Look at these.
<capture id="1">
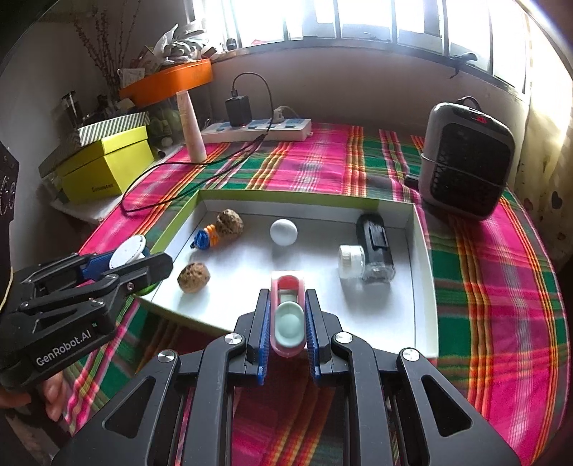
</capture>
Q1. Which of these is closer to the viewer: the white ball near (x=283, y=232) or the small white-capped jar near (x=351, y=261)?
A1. The small white-capped jar.

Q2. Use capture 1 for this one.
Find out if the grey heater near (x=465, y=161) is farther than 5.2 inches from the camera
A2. Yes.

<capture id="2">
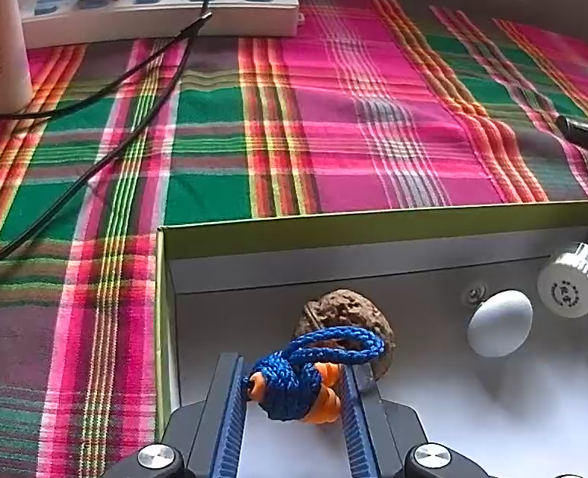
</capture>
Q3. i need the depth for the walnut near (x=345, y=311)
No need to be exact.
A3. Approx. 5 inches.

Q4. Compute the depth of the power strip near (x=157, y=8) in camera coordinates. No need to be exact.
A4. Approx. 12 inches.

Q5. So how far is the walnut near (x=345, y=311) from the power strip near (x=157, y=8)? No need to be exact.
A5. Approx. 11 inches.

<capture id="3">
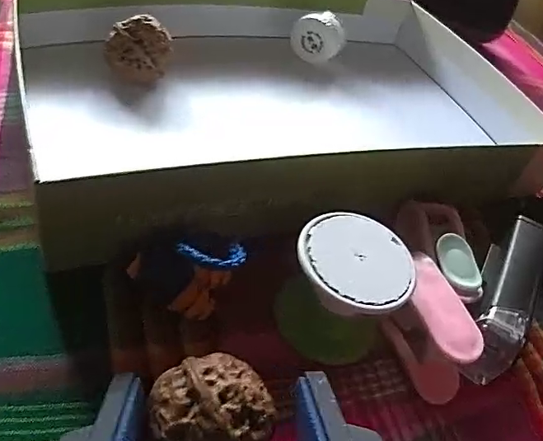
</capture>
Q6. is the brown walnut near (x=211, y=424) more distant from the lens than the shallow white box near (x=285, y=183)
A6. No.

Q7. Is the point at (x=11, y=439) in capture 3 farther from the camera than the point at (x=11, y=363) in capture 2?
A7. No.

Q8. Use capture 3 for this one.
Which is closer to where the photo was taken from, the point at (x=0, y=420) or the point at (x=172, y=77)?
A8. The point at (x=0, y=420).

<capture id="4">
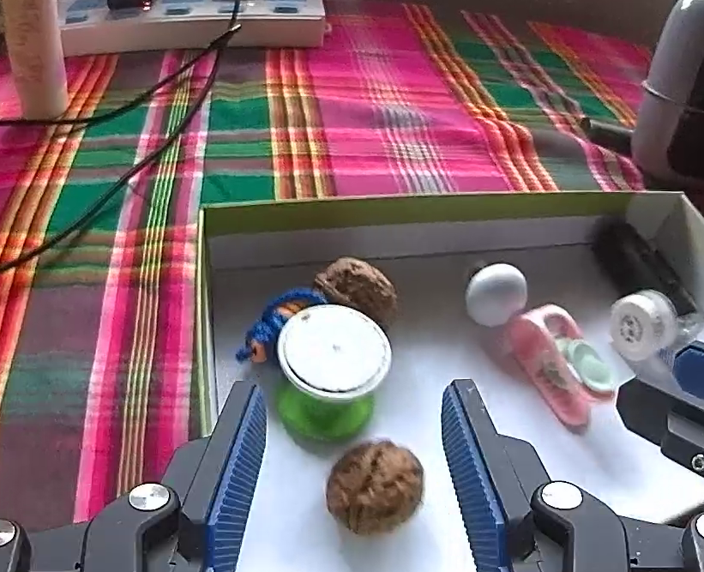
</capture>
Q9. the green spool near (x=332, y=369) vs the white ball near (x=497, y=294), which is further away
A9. The white ball.

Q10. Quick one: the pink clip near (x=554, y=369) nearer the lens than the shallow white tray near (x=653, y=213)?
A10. Yes.

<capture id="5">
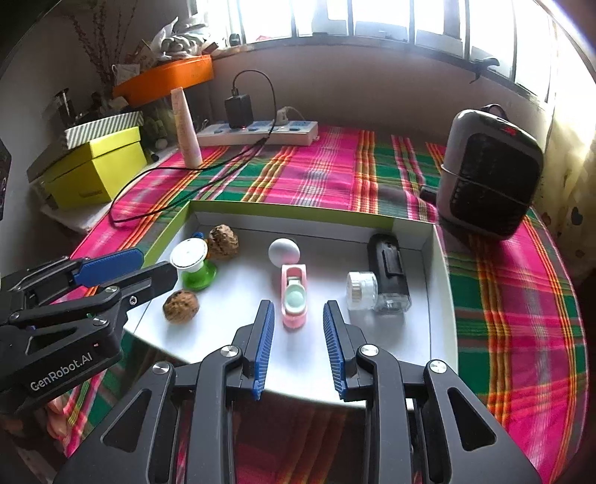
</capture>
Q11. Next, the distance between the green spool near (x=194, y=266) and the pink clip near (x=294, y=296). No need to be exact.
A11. Approx. 3 inches.

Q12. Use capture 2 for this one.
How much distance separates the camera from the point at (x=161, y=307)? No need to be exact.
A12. Approx. 5 inches.

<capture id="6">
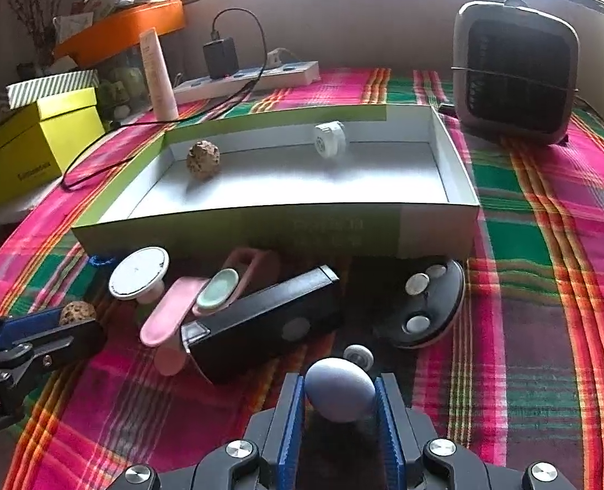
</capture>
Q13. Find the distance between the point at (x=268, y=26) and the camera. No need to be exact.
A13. Approx. 23 inches.

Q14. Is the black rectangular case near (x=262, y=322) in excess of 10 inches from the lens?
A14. No.

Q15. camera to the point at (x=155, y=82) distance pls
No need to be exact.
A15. Approx. 16 inches.

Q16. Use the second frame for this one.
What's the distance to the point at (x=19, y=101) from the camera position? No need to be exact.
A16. Approx. 9 inches.

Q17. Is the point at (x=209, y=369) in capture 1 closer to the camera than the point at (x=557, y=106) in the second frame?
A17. Yes.

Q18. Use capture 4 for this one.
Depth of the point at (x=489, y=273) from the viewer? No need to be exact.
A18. Approx. 8 inches.

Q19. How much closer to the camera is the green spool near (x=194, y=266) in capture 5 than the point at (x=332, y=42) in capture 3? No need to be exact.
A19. 4 inches.

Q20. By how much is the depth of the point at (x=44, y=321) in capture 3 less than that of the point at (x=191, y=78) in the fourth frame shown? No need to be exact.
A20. 8 inches.

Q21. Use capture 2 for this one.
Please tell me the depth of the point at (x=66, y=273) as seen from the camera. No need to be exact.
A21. Approx. 7 inches.

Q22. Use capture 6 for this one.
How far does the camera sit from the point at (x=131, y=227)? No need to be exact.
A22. Approx. 7 inches.

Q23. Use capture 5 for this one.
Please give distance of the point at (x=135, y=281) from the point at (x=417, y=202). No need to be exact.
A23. Approx. 11 inches.

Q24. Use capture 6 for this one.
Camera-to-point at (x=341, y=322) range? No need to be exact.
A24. Approx. 6 inches.

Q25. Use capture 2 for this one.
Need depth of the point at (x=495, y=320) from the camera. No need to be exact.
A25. Approx. 6 inches.

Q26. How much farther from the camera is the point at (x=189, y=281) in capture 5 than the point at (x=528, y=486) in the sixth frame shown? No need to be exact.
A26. 5 inches.

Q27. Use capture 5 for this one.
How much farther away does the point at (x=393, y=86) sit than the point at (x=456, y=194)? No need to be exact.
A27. Approx. 8 inches.

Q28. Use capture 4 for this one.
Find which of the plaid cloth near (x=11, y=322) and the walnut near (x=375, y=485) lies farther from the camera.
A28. The plaid cloth.

